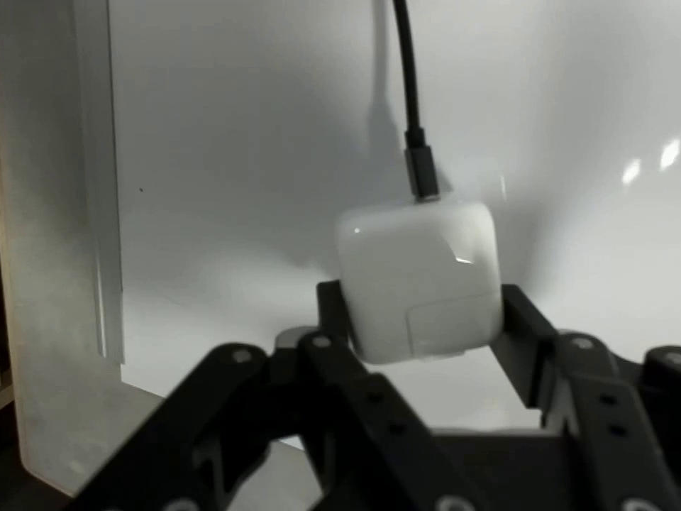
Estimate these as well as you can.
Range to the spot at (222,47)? approximately 18.5 cm
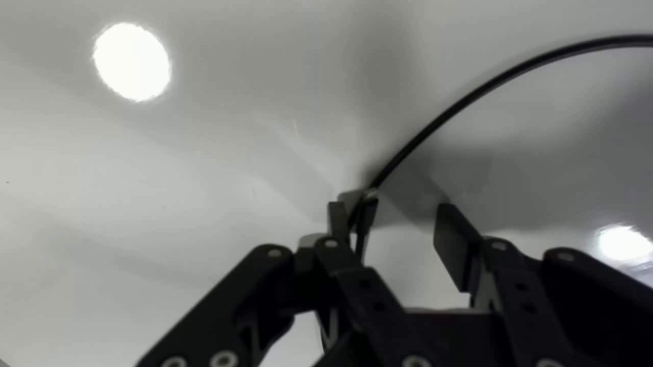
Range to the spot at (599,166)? approximately 15.6 cm
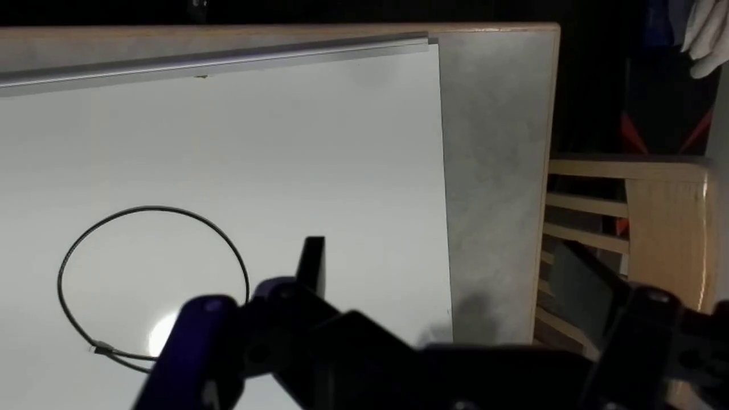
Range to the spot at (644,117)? approximately 107.3 cm
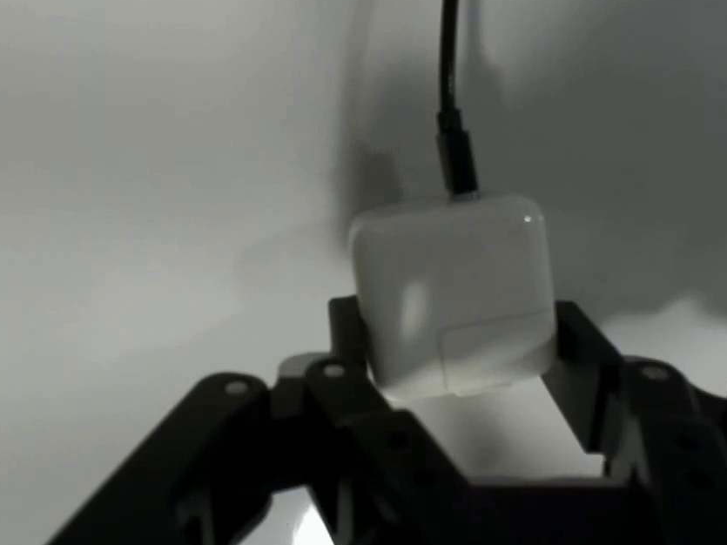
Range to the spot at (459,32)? approximately 17.2 cm
